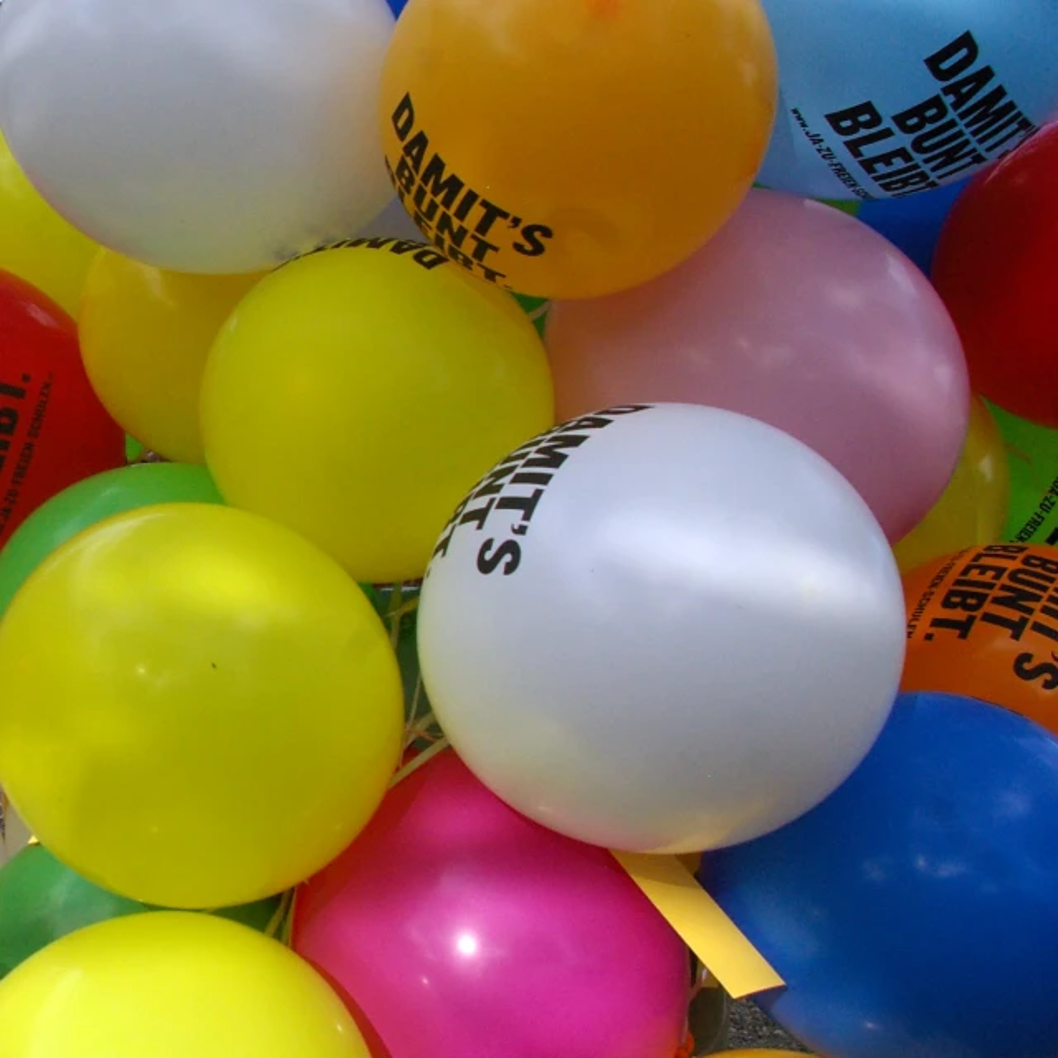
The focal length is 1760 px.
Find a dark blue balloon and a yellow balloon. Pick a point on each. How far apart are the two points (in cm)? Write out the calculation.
Dark blue balloon: pixel (913, 220), depth ≈ 138.8 cm
Yellow balloon: pixel (371, 399), depth ≈ 106.6 cm
Difference across the image ≈ 43.3 cm
Depth difference = 138.8 − 106.6 = 32.2 cm
Total distance = √(difference across the image² + depth difference²) = √(43.3² + 32.2²) = 54.0 cm
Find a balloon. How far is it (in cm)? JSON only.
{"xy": [663, 630], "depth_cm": 94.4}
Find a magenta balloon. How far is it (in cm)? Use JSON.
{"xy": [791, 349], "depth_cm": 112.6}
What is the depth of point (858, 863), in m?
1.031
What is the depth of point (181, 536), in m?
1.019
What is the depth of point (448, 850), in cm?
105.7
